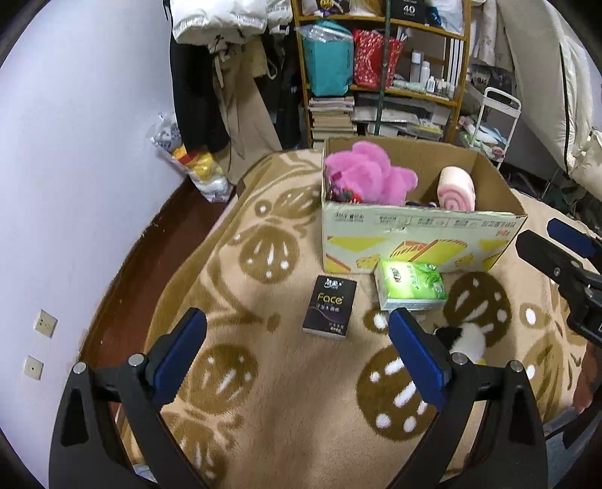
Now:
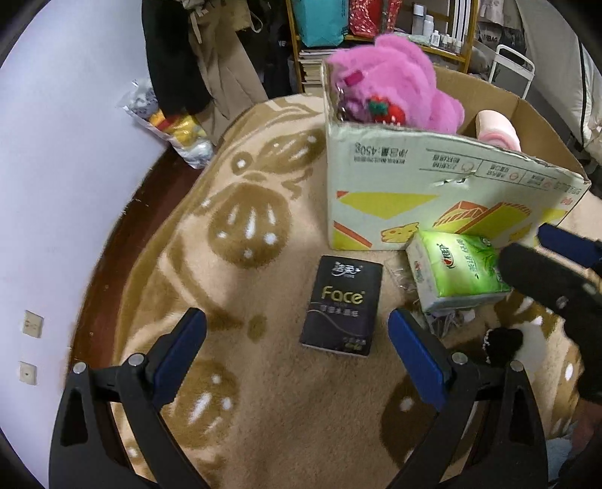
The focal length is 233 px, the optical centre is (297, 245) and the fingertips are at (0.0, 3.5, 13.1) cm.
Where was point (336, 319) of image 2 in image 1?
[326, 313]
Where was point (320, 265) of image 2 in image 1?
[316, 281]
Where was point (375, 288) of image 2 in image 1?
[351, 294]
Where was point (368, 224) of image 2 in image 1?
[347, 255]
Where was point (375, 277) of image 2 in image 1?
[351, 288]
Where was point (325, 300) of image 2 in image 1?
[319, 301]
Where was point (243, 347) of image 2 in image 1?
[263, 335]
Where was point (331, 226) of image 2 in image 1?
[325, 257]
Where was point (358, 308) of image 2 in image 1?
[339, 306]
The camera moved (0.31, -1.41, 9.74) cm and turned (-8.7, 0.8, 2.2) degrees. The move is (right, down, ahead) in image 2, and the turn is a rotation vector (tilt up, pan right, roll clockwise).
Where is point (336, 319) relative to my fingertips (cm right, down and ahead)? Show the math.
Match in image 1: (326, 313)
Lens distortion: small
With the camera's turn undone = (326, 313) rotated by (8.7, -0.8, -2.2) degrees = (324, 275)
Parallax in y = 275 - 319 = -44 px
Pixels from centre = 275 - 245 = 30 px
Depth = (focal length × move down - pixels from centre × move ahead) / parallax = (233 × (-1.41) - 30 × 9.74) / (-44) = (-328.53 - 292.2) / (-44) = -620.73 / (-44) = 14.1 cm
Right of the camera ≈ 2.5 cm
Down from the camera ≈ 4.7 cm
Offset = (right, down, depth) - fingertips = (2.5, 4.7, 14.1) - (0.0, 3.5, 13.1) = (2.5, 1.2, 1.0) cm
If I closed now, would that point be between the fingertips? maybe
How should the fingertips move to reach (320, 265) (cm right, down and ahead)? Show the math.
Match in image 1: (316, 281)
Lens distortion: small
With the camera's turn undone = (316, 281) rotated by (8.7, -0.8, -2.2) degrees = (313, 245)
Parallax in y = 245 - 265 = -20 px
Pixels from centre = 245 - 245 = 0 px
Depth = (focal length × move down - pixels from centre × move ahead) / parallax = (233 × (-1.41) - 0 × 9.74) / (-20) = (-328.53 - 0) / (-20) = -328.53 / (-20) = 16.4 cm
Right of the camera = (x - centre x) × depth / focal length = (320 - 297) × 16.4 / 233 = 1.6 cm
Down from the camera = (y - centre y) × depth / focal length = (265 - 245) × 16.4 / 233 = 1.4 cm
Offset = (right, down, depth) - fingertips = (1.6, 1.4, 16.4) - (0.0, 3.5, 13.1) = (1.6, -2.1, 3.3) cm
If I closed now, would that point be between the fingertips? no
